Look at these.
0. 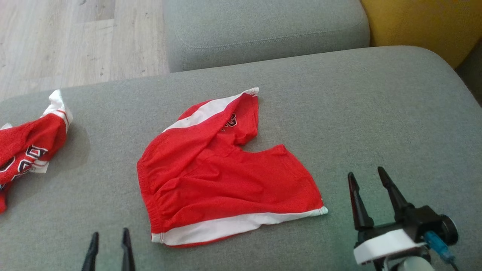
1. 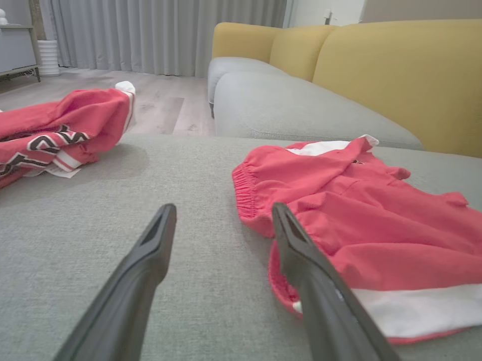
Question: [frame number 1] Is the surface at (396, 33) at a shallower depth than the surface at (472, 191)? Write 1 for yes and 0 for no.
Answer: 0

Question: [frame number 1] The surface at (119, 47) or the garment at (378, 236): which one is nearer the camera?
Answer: garment at (378, 236)

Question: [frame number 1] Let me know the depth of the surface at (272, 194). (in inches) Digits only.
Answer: 9

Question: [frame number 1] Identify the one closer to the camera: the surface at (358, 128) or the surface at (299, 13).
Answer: surface at (358, 128)

